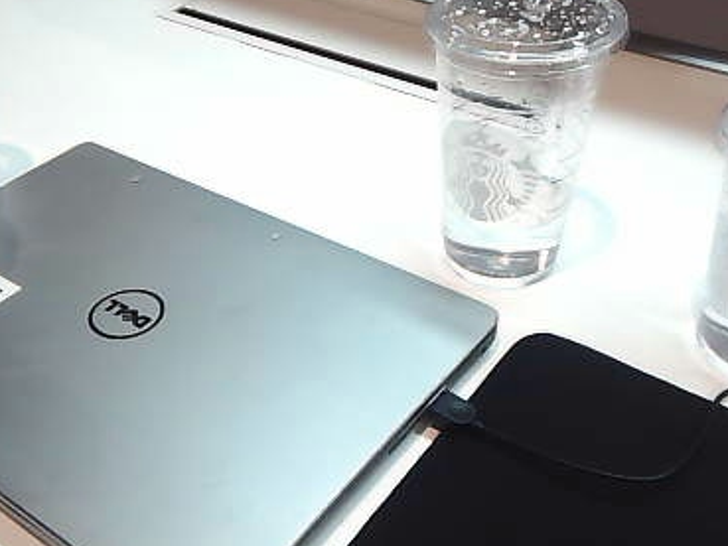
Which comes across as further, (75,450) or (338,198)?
(338,198)

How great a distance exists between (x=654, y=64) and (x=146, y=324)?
1.561 feet

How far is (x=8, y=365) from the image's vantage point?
0.435 metres

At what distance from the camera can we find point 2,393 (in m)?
0.420

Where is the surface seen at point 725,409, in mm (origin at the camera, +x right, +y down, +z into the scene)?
(168, 64, 429)

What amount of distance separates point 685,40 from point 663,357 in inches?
13.61

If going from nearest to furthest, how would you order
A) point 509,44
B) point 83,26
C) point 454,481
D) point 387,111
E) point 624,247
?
1. point 454,481
2. point 509,44
3. point 624,247
4. point 387,111
5. point 83,26

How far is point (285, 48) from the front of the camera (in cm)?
77.2

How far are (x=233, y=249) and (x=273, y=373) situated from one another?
0.105 meters

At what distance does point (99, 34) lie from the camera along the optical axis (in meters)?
0.804

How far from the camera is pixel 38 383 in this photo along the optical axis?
16.70 inches

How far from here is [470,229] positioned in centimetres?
49.6

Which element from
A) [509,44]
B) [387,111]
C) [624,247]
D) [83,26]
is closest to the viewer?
[509,44]

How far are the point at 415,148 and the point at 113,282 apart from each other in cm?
24.7

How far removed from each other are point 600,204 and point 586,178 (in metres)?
0.030

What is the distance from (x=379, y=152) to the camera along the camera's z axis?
630mm

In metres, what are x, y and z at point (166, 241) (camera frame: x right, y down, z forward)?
(-0.115, -0.018, 0.516)

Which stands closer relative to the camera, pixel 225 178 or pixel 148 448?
pixel 148 448

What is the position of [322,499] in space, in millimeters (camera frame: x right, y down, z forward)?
(-17, 95, 370)

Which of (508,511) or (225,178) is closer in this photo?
(508,511)

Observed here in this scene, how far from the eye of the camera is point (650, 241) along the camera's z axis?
1.785ft

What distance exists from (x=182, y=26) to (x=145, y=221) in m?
0.341

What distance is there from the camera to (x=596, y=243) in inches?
21.45
